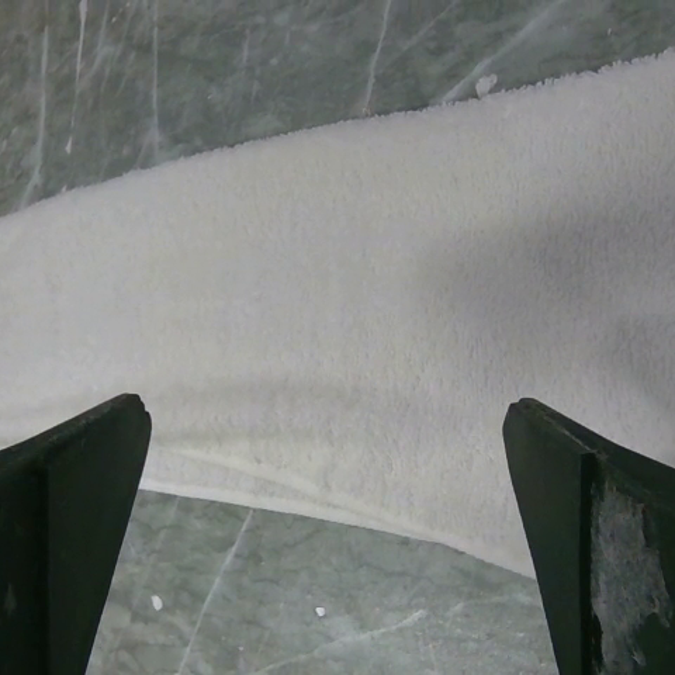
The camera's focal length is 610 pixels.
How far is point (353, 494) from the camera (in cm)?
23.2
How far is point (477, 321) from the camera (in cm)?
20.9
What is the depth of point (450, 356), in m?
0.214
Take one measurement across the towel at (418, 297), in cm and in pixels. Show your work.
True size ≈ 15.8 cm
Edges: (396, 114), (449, 544)
Size in the image = √((449 - 396)² + (544 - 114)²) = 433 px
